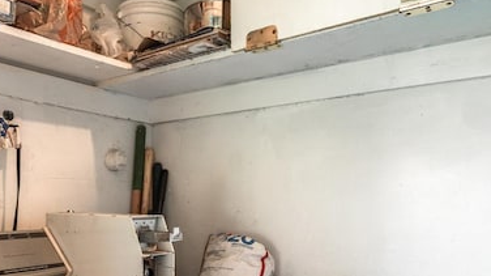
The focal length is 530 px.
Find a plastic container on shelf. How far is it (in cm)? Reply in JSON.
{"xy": [150, 21], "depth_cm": 220.1}
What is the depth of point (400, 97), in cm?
191.2
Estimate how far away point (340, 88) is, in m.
2.03
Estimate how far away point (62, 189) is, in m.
2.27
